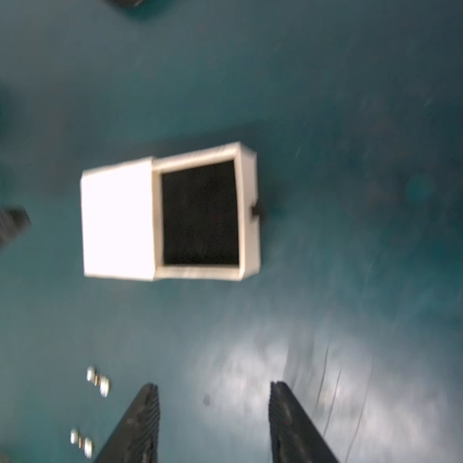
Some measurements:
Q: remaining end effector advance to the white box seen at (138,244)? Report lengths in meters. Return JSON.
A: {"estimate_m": 0.129}
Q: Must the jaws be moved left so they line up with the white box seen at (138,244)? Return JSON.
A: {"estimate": true}
